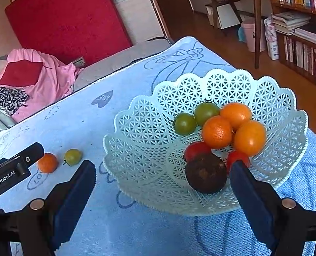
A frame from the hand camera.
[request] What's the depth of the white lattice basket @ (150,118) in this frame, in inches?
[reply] 11 inches or so.
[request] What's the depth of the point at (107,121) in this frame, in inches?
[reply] 15 inches or so.
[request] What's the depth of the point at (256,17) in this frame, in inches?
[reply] 54 inches or so.
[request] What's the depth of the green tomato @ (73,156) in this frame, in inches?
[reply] 12 inches or so.
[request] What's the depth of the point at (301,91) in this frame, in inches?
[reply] 47 inches or so.
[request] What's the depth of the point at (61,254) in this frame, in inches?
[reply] 8 inches or so.
